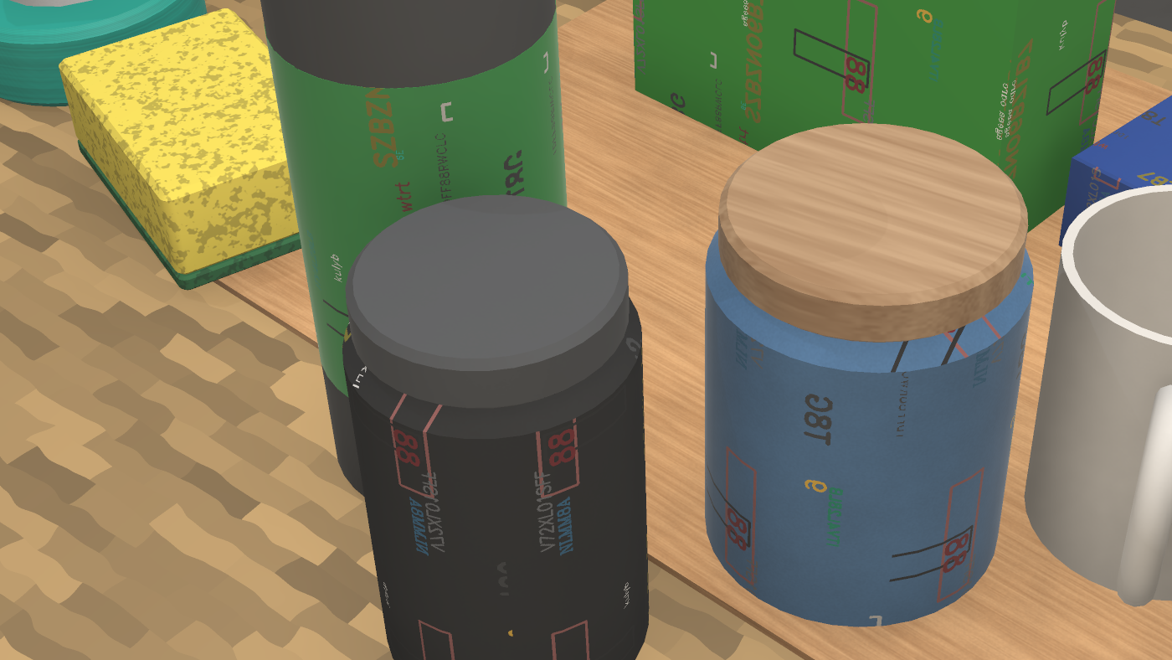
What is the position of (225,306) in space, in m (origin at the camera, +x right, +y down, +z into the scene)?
(-0.123, -0.008, 0.645)

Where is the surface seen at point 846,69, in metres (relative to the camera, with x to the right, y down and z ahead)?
(0.089, -0.089, 0.645)

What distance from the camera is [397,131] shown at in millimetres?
470

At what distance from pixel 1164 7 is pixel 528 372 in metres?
1.797

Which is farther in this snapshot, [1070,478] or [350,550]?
[350,550]

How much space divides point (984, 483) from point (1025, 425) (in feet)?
0.299

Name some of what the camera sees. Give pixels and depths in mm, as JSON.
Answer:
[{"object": "mug", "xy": [1109, 400], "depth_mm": 490}, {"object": "sponge", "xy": [189, 143], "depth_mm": 646}]

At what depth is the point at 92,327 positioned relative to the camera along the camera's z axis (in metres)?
0.639

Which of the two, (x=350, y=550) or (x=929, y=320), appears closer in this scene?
(x=929, y=320)

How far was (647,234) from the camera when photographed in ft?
2.176

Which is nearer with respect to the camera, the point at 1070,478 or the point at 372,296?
the point at 372,296

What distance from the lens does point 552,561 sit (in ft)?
1.511

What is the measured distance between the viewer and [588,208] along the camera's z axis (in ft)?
2.220

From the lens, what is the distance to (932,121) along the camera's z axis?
627 millimetres

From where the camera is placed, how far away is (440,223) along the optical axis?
0.463m

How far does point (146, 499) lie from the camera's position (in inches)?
22.58

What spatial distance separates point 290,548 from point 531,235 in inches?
5.92

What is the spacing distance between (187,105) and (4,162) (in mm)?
99
